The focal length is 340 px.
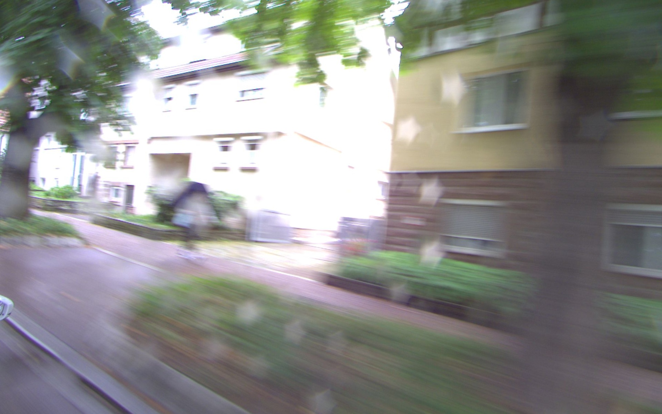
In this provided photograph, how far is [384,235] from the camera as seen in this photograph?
8888 mm

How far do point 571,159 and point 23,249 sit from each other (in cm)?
876

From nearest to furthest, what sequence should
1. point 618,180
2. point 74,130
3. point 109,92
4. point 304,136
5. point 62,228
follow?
point 618,180
point 74,130
point 62,228
point 109,92
point 304,136

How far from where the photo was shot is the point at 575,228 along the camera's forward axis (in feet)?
6.54

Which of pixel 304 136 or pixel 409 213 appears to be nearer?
pixel 409 213

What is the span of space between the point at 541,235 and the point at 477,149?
6110 mm

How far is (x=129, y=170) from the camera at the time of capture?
57.3 feet

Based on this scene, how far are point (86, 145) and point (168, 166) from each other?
1071 centimetres

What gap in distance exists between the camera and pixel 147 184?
1694 centimetres

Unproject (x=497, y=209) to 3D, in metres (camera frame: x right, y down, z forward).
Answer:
(3.62, -0.14, 7.48)

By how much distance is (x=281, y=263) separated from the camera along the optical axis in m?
8.86

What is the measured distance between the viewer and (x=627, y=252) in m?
1.93

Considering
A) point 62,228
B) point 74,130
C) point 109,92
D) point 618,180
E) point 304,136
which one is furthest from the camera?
point 304,136

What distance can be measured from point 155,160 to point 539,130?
18.3 metres

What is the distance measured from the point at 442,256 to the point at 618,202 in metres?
6.17

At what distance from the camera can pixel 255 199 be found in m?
13.4

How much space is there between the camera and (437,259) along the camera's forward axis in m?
6.95

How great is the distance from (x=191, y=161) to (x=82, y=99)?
10106 mm

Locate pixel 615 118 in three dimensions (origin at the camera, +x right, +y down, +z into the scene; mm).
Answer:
(1619, -538, 1948)

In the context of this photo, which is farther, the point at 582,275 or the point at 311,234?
the point at 311,234

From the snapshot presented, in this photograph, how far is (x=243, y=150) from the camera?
45.9ft

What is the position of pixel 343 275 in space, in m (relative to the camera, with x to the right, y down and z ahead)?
(0.21, 1.12, 6.66)

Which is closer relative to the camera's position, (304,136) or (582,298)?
(582,298)
